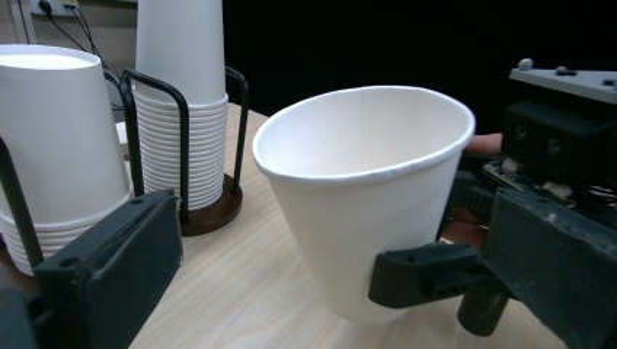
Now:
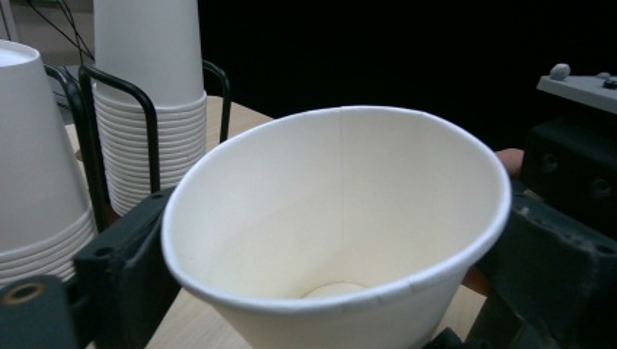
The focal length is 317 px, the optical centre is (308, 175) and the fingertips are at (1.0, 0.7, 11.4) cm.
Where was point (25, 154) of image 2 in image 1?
[87, 142]
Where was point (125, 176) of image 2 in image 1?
[157, 167]
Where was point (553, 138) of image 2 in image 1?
[521, 113]
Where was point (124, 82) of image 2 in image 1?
[161, 82]
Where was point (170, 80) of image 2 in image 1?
[199, 80]
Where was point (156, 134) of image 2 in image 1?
[187, 129]
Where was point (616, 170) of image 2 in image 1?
[564, 131]
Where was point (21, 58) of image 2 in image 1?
[84, 63]
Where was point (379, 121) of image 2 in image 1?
[389, 96]
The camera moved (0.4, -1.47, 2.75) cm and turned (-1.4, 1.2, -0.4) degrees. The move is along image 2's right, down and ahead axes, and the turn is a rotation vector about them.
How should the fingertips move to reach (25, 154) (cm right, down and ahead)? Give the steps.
In image 1: (87, 142)
Lens distortion: small
Without the rotation = (87, 142) rotated by (1.4, -1.2, 0.4) degrees = (77, 132)
Parallax in x = 77 - 25 = 52 px
Pixels from centre = 77 - 308 = -231 px
Depth = (focal length · move right - pixels from centre · move ahead) / parallax = (317 · 0.4 - (-231) · 2.75) / 52 = (126.8 - (-635.25)) / 52 = 762.05 / 52 = 14.7 cm
Right of the camera ≈ -13.3 cm
Down from the camera ≈ -0.9 cm
Offset = (right, down, depth) - fingertips = (-13.3, -0.9, 14.7) - (1.0, 0.7, 11.4) = (-14.3, -1.6, 3.3) cm
Between the fingers? no
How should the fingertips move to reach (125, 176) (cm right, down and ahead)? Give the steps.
In image 1: (157, 167)
Lens distortion: small
Without the rotation = (157, 167) rotated by (1.4, -1.2, 0.4) degrees = (149, 158)
Parallax in x = 149 - 125 = 24 px
Pixels from centre = 149 - 308 = -159 px
Depth = (focal length · move right - pixels from centre · move ahead) / parallax = (317 · 0.4 - (-159) · 2.75) / 24 = (126.8 - (-437.25)) / 24 = 564.05 / 24 = 23.5 cm
Right of the camera = (x - centre x) · depth / focal length = (125 - 308) · 23.5 / 317 = -13.6 cm
Down from the camera = (y - centre y) · depth / focal length = (176 - 175) · 23.5 / 317 = 0.1 cm
Offset = (right, down, depth) - fingertips = (-13.6, 0.1, 23.5) - (1.0, 0.7, 11.4) = (-14.6, -0.6, 12.1) cm
Between the fingers? no
